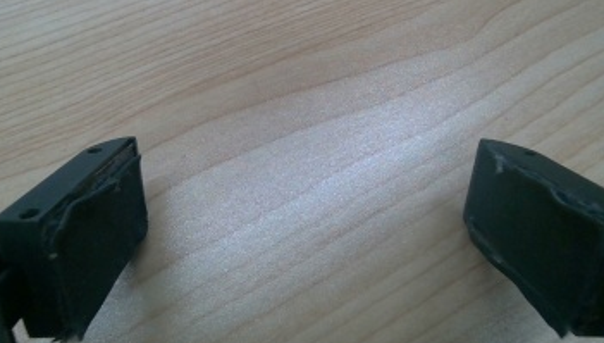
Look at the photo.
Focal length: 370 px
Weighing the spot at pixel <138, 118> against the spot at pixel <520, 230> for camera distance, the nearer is the spot at pixel <520, 230>.
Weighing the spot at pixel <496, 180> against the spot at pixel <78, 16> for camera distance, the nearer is the spot at pixel <496, 180>.
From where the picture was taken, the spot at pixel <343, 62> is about 13.6cm away.
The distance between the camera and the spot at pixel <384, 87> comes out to 13.3cm.
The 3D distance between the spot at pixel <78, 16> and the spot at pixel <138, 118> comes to 5.3cm.
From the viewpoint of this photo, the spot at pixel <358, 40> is 14.0cm away.
